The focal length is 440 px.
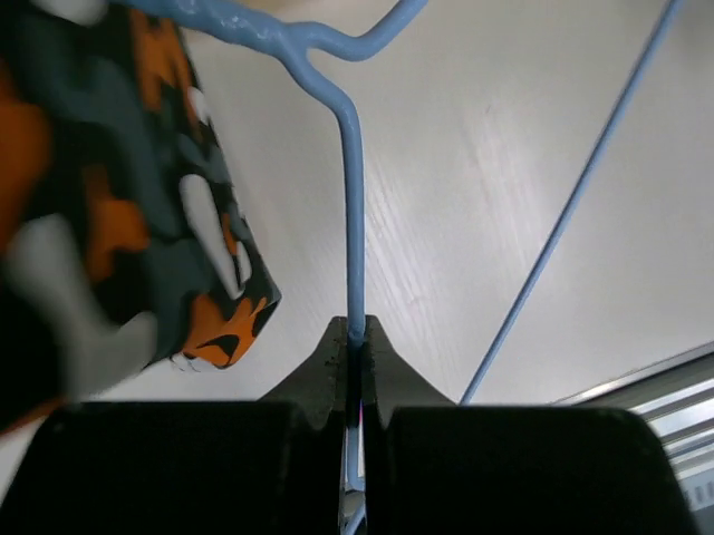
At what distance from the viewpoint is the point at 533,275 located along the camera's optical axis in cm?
32.7

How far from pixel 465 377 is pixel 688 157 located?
23.1 cm

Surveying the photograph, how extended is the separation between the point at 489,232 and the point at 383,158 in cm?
9.4

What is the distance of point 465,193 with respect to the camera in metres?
0.31

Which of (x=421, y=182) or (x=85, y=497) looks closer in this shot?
(x=85, y=497)

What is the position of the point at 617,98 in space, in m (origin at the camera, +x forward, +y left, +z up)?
(0.297, -0.182, 0.118)

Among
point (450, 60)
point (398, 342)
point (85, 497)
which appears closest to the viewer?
point (85, 497)

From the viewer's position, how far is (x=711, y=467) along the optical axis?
37.6cm

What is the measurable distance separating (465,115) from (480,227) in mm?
79

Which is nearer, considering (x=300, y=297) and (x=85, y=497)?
(x=85, y=497)

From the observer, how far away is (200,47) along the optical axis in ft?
0.90

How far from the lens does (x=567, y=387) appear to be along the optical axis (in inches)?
13.89

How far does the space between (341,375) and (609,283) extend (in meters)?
0.31

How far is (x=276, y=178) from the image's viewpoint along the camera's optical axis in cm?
29.9

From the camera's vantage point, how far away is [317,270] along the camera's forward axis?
1.041 ft

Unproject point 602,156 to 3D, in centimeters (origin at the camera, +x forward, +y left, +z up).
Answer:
(30.7, -17.7, 8.0)

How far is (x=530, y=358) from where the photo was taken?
0.34 meters

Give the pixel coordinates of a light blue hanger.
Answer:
(354, 191)
